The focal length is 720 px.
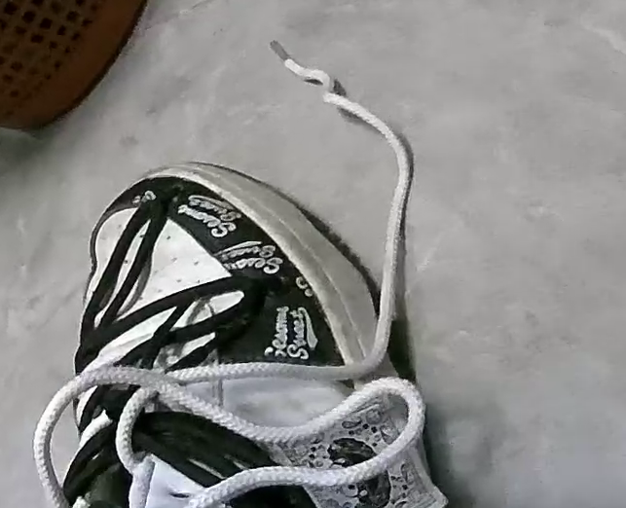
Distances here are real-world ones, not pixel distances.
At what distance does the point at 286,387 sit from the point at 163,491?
0.054 meters

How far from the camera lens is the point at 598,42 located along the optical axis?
242 mm

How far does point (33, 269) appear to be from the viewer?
0.429m

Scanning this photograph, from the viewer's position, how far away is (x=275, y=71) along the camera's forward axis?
1.113 ft

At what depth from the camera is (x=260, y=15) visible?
35.7cm

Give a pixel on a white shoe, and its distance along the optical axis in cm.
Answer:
(193, 248), 26.3 cm

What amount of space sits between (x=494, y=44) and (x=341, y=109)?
0.073m

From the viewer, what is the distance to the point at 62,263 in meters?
0.410

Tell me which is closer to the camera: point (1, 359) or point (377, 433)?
point (377, 433)

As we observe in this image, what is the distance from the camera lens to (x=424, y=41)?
290 mm

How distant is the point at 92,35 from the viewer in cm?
40.7

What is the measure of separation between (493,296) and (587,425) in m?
0.055

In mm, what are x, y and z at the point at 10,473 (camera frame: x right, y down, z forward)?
(-181, 129, 394)

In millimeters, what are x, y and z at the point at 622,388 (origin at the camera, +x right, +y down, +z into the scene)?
(97, 39, 208)

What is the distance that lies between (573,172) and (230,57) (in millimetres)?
194

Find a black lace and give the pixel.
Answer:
[134,270]

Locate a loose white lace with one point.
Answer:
(393,248)

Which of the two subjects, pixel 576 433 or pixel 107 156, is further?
pixel 107 156

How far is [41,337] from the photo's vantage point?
0.406 meters

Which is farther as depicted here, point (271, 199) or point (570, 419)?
point (271, 199)
